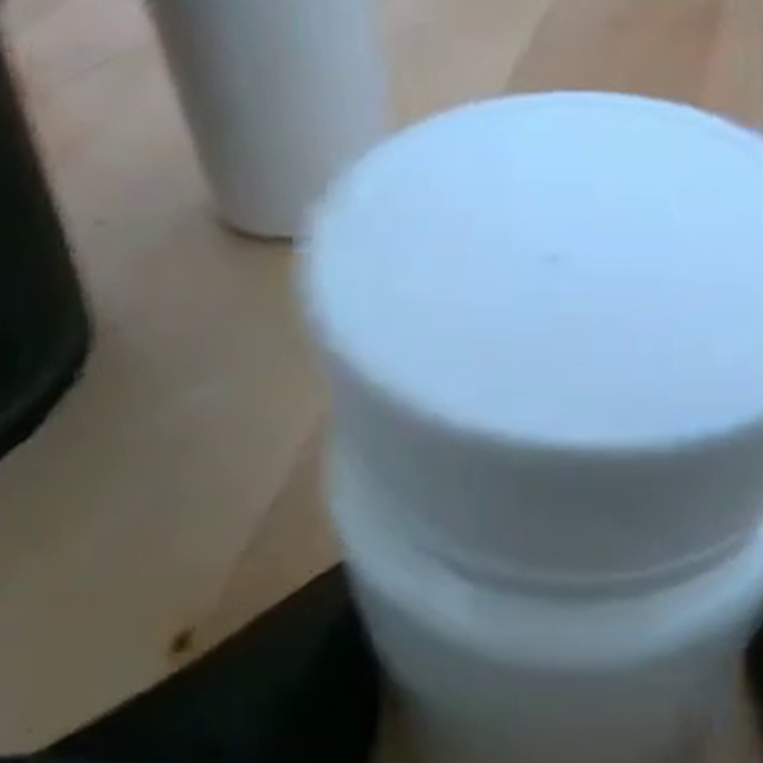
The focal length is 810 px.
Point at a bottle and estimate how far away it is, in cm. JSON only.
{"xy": [268, 33], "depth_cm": 13.1}
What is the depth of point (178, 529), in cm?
12.0
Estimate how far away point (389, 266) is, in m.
0.047
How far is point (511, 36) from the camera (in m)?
0.219
